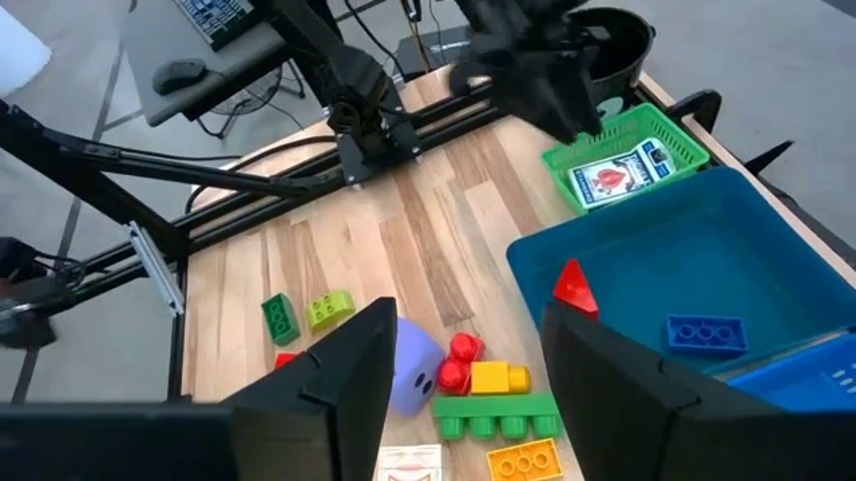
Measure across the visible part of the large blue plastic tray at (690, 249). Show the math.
True size ≈ 18.9 cm
Edges: (651, 192), (716, 369)
Size in the image = √((716 - 651)² + (369 - 192)²) = 189 px
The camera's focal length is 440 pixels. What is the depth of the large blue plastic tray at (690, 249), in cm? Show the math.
Distance = focal length × true size / size in the image = 440 × 18.9 / 189 = 44.0 cm
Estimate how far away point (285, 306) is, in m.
0.57
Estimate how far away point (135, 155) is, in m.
0.57
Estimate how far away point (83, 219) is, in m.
2.38
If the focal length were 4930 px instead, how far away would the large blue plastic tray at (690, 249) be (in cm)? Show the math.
Distance = focal length × true size / size in the image = 4930 × 18.9 / 189 = 493.0 cm
